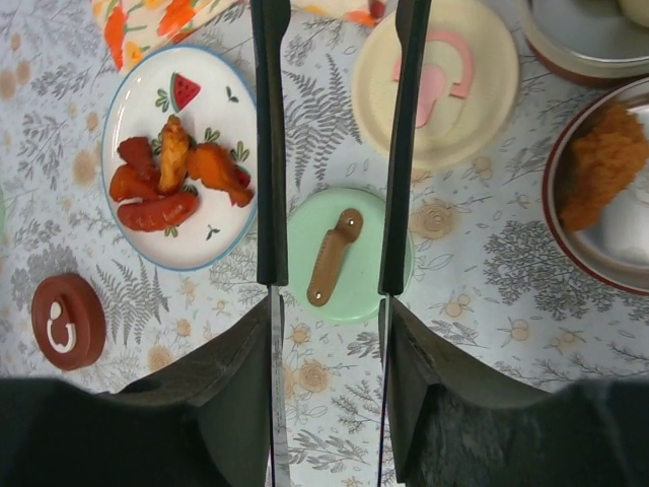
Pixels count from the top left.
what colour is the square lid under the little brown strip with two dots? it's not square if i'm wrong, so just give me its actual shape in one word Round
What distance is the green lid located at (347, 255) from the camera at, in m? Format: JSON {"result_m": 0.330}
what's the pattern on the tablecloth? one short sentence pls It has a print of flowers and leafy sprigs on a pale background.
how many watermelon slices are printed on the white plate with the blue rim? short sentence There is one watermelon slice visible on the plate.
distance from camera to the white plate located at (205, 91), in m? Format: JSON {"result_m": 0.401}
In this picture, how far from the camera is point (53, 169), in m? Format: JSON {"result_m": 0.529}
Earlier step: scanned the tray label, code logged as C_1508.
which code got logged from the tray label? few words Code C_1508
